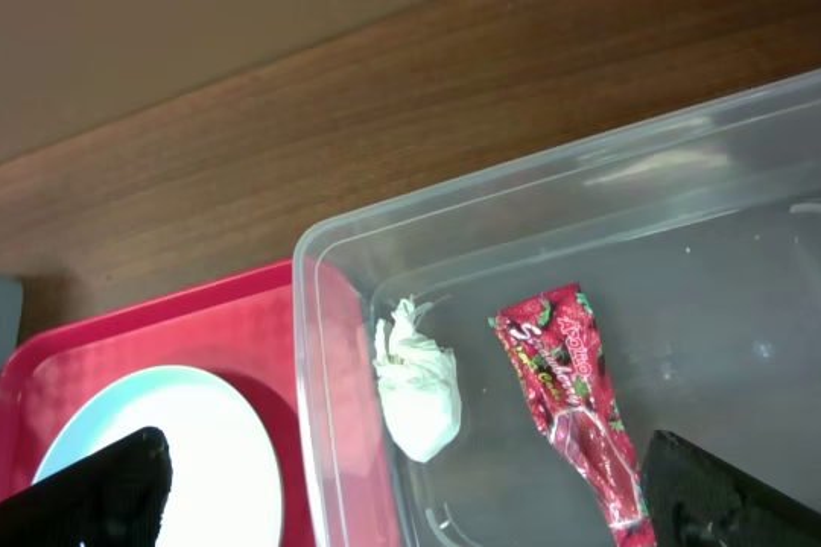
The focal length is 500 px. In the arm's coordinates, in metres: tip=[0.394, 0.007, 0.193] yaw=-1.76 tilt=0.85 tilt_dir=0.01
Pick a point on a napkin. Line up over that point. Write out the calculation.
Napkin: at (421, 391)
Spot straight below the gripper: (488, 470)
Offset right in the image ≈ -0.031 m
Offset up in the image ≈ 0.039 m
Image right, in the arm's axes = (cos(yaw), sin(yaw)) = (cos(-1.76), sin(-1.76)) = (-0.188, -0.982)
Image up, in the arm's axes = (-sin(yaw), cos(yaw)) = (0.982, -0.188)
Move = offset right × image right + offset up × image up = -0.031 × (-0.188, -0.982) + 0.039 × (0.982, -0.188) = (0.044, 0.023) m
Goal = tip + move = (0.394, 0.007) + (0.044, 0.023) = (0.438, 0.030) m
Length of the move = √(0.044² + 0.023²) = 0.050 m
Lined up already (within 0.02 m)? 0.050 ≥ 0.02, so no
